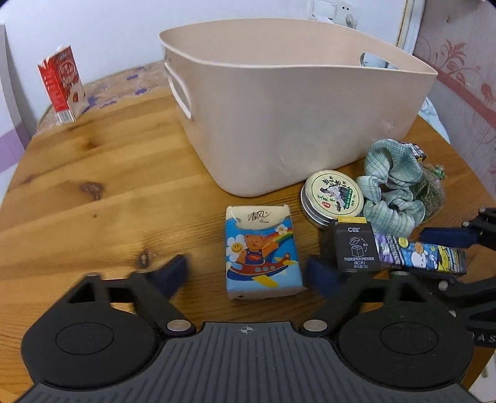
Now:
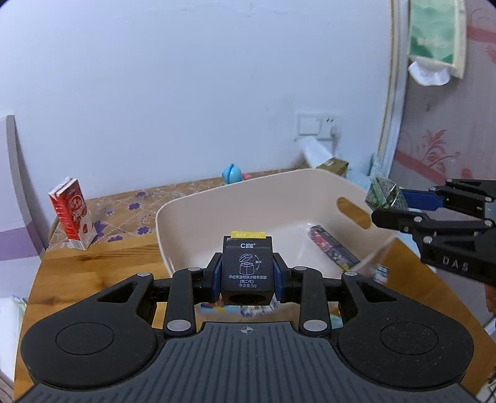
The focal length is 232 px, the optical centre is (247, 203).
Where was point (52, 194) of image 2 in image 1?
[41, 63]
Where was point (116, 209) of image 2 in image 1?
[112, 83]
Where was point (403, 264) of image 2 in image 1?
[432, 140]
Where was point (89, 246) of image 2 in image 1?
[79, 117]
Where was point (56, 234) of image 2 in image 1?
[45, 121]
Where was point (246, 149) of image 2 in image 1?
hidden
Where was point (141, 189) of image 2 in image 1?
[140, 65]
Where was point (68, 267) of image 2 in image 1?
[53, 142]
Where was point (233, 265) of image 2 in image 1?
moved
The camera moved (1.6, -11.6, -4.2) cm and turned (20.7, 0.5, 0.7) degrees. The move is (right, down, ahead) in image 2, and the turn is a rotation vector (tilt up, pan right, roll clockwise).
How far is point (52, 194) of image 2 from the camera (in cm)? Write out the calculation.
Match in image 1: (41, 63)
Lens distortion: too large to triangulate
Depth ≈ 29.8 cm
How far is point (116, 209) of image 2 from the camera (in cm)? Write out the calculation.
Match in image 1: (112, 83)
Lens distortion: too large to triangulate
Depth ≈ 49.1 cm
